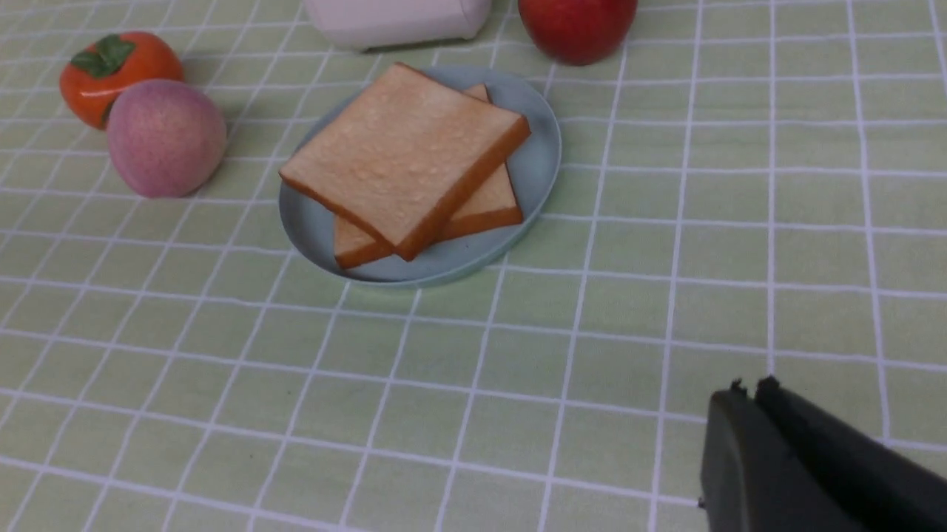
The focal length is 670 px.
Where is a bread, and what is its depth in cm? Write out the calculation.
Position in the image: (402, 157)
Edge pixels: (344, 218), (459, 91)
Size in the image = sqrt((459 - 344)^2 + (218 - 91)^2) = 171 px
Physical size ≈ 11.1 cm
Distance from the camera = focal length * physical size / size in the image = 670 * 11.1 / 171 = 43.5 cm
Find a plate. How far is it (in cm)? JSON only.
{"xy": [455, 257], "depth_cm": 40.0}
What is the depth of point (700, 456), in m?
0.311
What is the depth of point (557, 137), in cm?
41.6
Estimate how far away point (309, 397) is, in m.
0.378
